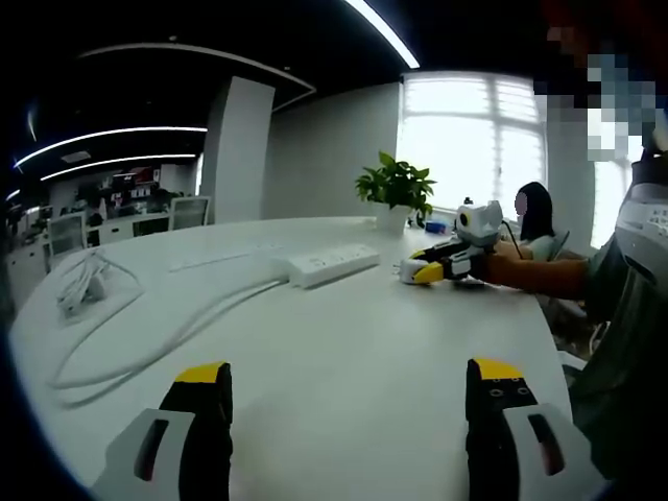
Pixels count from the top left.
In this photo, of the potted plant at pixel 397,190 and the spot at pixel 260,167, the more distant one is the spot at pixel 260,167.
Of the spot at pixel 218,183 and the strip at pixel 326,262, the camera is closer to the strip at pixel 326,262.
The depth at the spot at pixel 403,436 is 10 cm.
The spot at pixel 288,321 is at a depth of 22 cm.
The spot at pixel 275,278 appears at a camera distance of 32 cm.
Comparing how far the spot at pixel 209,341 and the spot at pixel 428,143 are from the camera, the farther is the spot at pixel 428,143.
The straight-line distance between the potted plant at pixel 397,190 and the strip at pixel 326,262 is 67 cm.
